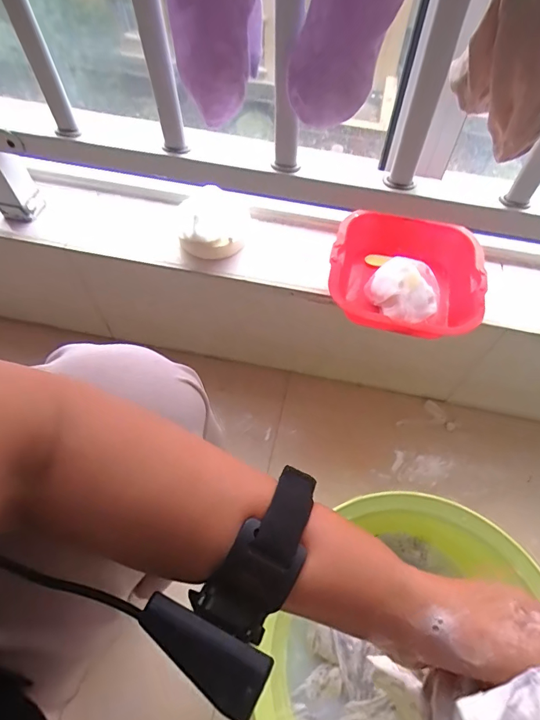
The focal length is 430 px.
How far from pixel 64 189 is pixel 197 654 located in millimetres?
669

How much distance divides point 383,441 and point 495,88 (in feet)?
1.620

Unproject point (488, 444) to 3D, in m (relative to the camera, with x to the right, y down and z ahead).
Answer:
(0.370, 0.143, 0.703)

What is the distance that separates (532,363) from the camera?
581 mm

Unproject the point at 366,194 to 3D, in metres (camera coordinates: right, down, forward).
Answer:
(0.106, -0.181, 0.463)

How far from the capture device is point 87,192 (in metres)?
0.658

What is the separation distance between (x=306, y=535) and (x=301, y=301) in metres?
0.397

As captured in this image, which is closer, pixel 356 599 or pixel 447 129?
pixel 356 599

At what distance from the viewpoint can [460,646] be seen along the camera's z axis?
0.663 ft

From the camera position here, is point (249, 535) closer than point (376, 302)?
Yes

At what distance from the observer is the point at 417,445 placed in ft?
2.260

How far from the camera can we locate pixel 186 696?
1.741 feet

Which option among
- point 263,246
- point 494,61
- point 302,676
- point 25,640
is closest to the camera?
point 25,640

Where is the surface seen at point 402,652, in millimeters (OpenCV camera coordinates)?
(70, 154, 221)

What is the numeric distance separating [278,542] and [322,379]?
1.709 ft

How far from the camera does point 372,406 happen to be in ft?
2.315

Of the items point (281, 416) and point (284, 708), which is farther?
point (281, 416)

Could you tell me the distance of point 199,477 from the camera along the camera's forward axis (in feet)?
0.706

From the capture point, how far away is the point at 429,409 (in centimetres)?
71.5

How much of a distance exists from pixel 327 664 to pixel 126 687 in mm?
251

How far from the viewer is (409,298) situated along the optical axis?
0.510 m

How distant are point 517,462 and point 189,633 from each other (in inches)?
26.15

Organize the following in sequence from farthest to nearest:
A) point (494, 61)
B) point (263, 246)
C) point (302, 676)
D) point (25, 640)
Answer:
point (263, 246)
point (302, 676)
point (494, 61)
point (25, 640)
